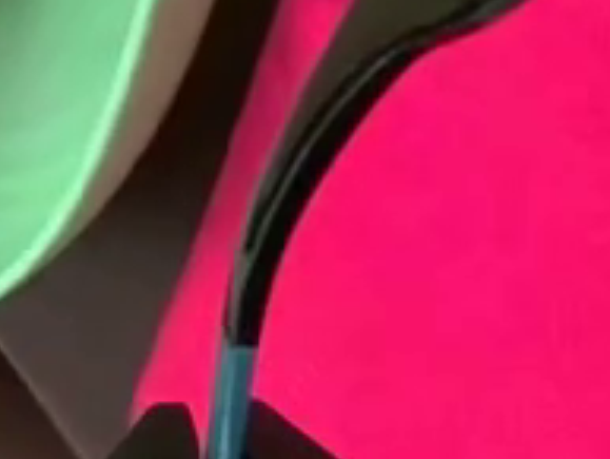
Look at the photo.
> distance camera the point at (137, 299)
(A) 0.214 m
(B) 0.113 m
(A) 0.214 m
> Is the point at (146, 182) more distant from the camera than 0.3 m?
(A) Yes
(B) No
(B) No
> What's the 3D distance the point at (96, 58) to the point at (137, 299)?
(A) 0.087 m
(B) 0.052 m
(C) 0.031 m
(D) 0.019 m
(B) 0.052 m
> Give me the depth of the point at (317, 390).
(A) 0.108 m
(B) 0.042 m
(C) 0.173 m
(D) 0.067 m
(C) 0.173 m
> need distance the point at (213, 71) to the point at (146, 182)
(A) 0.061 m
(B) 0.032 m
(B) 0.032 m
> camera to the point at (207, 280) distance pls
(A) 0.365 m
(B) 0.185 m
(B) 0.185 m
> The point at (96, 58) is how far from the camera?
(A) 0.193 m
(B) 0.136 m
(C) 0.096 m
(A) 0.193 m
